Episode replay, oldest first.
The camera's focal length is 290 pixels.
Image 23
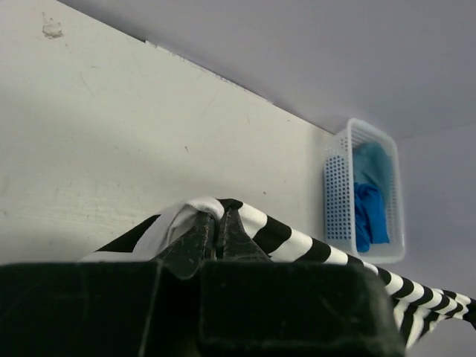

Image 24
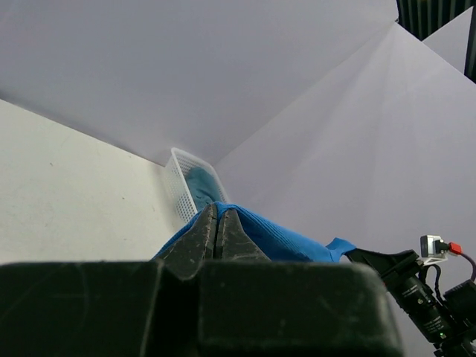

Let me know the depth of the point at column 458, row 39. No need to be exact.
1.33 m

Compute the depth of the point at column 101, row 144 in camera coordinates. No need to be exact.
0.92 m

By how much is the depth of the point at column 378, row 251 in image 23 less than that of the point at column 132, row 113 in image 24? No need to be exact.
0.13 m

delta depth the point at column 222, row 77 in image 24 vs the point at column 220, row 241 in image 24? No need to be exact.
0.82 m

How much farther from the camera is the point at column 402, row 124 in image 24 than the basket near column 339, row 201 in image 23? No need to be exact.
0.18 m

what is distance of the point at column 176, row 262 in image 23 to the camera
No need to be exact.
0.08 m

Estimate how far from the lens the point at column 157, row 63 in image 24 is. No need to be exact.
0.80 m

